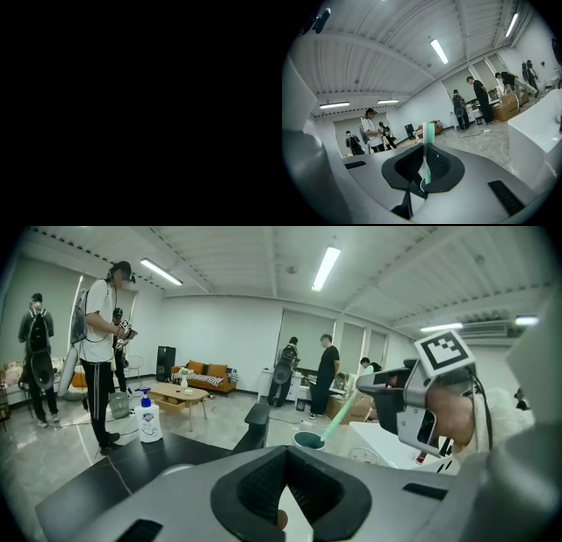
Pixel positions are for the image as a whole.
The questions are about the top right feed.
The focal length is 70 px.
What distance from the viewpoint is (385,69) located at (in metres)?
1.667

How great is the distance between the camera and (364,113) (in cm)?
315.9

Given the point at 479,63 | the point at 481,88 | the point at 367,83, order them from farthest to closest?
the point at 479,63
the point at 367,83
the point at 481,88

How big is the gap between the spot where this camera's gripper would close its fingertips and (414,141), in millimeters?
2201

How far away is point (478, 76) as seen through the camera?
2367mm

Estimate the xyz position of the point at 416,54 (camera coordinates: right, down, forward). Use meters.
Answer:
(-0.287, -1.716, 1.613)

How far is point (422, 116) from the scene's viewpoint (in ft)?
13.394

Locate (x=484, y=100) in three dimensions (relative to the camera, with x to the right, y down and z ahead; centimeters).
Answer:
(169.8, -31.8, 152.5)

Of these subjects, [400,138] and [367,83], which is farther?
[400,138]

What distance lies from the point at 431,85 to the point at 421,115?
187.5 centimetres

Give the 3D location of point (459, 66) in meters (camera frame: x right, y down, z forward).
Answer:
(1.725, -2.259, 2.739)

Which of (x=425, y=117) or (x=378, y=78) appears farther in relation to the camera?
(x=425, y=117)

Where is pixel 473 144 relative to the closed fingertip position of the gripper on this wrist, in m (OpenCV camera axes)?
(1.164, 0.742, 1.191)

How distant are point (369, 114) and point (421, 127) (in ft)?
9.691

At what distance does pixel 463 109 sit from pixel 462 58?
249.0 centimetres

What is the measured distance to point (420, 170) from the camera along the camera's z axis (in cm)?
117.1

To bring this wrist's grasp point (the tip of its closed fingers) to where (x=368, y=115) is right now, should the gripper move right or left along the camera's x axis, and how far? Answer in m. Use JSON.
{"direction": "left", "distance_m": 1.338}

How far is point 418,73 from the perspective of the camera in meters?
2.580

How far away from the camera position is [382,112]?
4.199m

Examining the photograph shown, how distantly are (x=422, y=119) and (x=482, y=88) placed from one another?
11.090 ft

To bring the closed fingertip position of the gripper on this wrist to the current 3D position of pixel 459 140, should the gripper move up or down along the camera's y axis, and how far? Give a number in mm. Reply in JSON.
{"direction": "down", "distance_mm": 834}

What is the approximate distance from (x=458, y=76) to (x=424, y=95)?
214.1 cm

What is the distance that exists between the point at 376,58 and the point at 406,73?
1211 millimetres

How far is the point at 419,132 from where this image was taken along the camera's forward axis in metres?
3.524

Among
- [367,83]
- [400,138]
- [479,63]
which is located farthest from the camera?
[400,138]

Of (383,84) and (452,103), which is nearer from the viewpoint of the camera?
(383,84)

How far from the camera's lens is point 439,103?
11.517 ft
